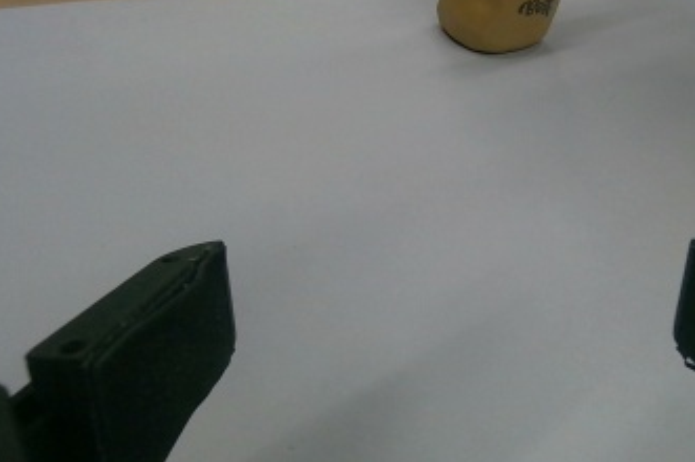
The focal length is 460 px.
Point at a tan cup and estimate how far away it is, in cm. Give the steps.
Location: (496, 11)
Edge pixels: (439, 14), (553, 14)
Apparent size = 553 - 439 = 114 px
Physical size: about 7.8 cm
Depth = focal length * physical size / apparent size = 460 * 7.8 / 114 = 31.5 cm
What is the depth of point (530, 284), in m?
0.18
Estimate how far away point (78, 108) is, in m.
0.23
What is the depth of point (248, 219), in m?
0.19
